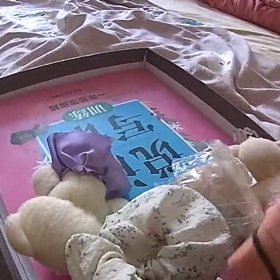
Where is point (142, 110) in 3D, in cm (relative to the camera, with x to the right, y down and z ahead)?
(0.3, -3.0, 28.9)

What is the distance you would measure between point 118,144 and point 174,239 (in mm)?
140

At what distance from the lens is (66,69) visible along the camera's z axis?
30.7 centimetres

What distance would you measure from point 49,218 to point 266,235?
0.11 meters

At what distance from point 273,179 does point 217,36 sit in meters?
0.37

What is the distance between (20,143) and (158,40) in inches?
12.88

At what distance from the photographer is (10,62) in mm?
365

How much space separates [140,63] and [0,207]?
248 millimetres

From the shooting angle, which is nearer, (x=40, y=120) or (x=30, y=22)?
(x=40, y=120)

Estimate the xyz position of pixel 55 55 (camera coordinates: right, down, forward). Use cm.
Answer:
(-10.4, -11.3, 34.5)

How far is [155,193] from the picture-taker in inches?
5.17

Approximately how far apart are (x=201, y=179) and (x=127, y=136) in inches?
3.92

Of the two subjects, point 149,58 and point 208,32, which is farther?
point 208,32

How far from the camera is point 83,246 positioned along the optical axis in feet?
0.30

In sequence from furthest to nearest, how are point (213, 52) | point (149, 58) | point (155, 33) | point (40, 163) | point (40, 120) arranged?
point (155, 33), point (213, 52), point (149, 58), point (40, 120), point (40, 163)

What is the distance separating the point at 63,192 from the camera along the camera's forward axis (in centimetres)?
15.2

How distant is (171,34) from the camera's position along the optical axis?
1.628 ft

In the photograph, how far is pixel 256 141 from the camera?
0.21 m

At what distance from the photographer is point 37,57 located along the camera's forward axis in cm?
34.6

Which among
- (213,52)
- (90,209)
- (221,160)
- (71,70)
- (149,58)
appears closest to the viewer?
(90,209)

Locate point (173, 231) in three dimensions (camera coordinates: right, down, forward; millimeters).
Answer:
(14, 38, 116)

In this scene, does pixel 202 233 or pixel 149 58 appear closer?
pixel 202 233

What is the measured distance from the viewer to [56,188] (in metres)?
0.15
